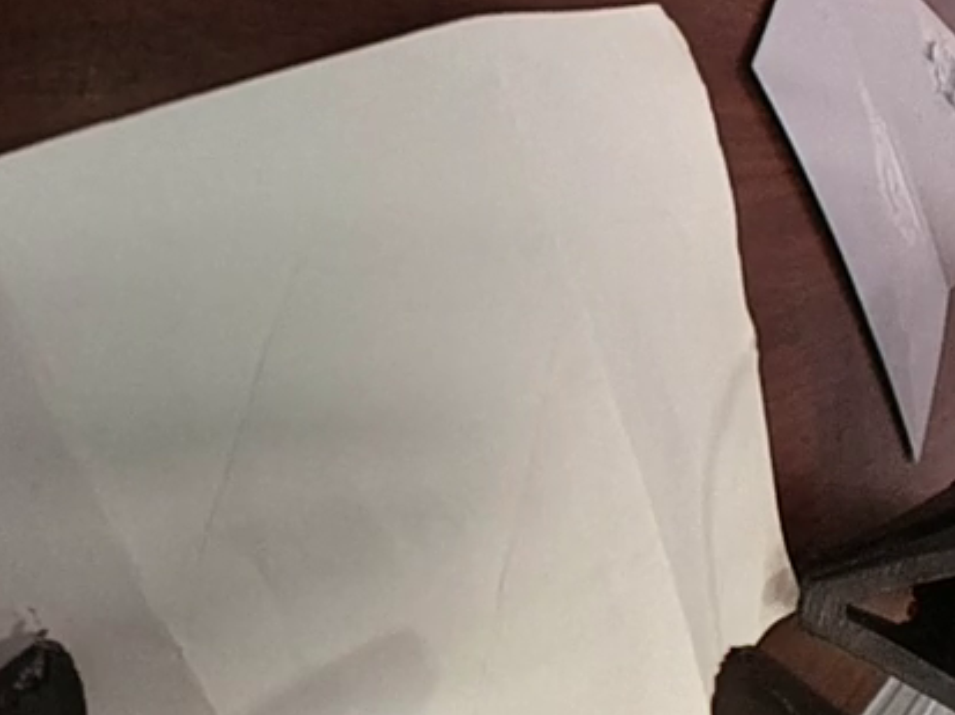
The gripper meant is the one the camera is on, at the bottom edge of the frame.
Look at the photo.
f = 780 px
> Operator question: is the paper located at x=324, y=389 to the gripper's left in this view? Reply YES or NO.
YES
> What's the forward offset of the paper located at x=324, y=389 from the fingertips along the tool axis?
0.042 m
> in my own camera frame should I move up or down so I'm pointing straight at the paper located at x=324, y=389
Up
